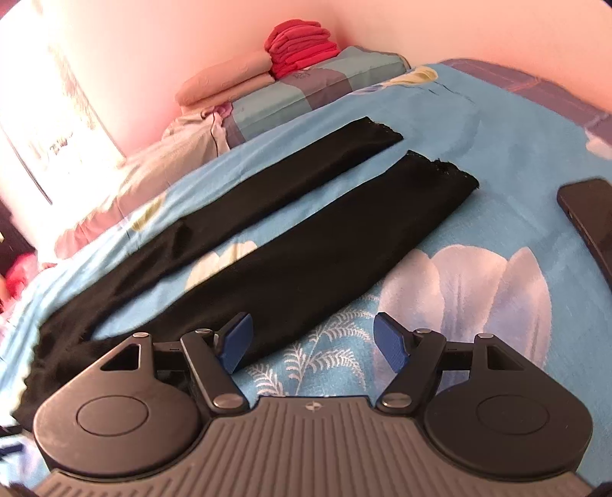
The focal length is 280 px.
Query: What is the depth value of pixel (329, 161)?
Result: 0.329 metres from the camera.
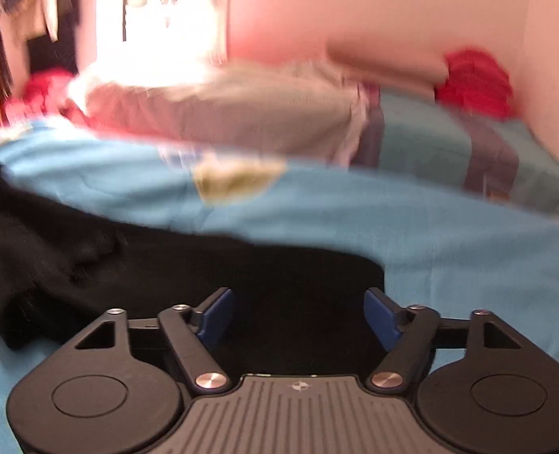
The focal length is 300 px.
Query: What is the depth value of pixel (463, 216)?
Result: 0.313 metres from the camera.
